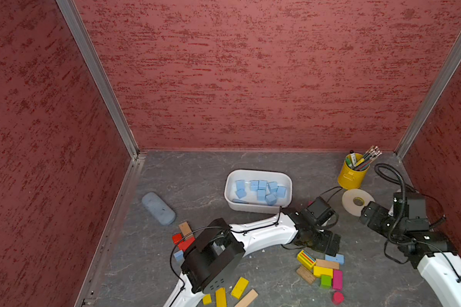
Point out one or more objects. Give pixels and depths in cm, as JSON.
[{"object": "green cube block", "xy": [325, 280], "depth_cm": 85.1}, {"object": "yellow pen holder can", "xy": [352, 173], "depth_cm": 103.1}, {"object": "yellow block right cluster", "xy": [317, 271], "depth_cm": 88.6}, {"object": "pens in can", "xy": [373, 153], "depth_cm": 99.5}, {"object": "brown wooden block", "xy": [307, 274], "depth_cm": 88.0}, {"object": "striped yellow block", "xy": [307, 260], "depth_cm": 89.4}]
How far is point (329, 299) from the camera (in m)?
0.845
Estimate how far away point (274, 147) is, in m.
1.257
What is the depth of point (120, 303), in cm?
83.5
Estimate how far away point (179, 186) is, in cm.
111.1
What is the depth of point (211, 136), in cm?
119.0
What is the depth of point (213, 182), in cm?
113.4
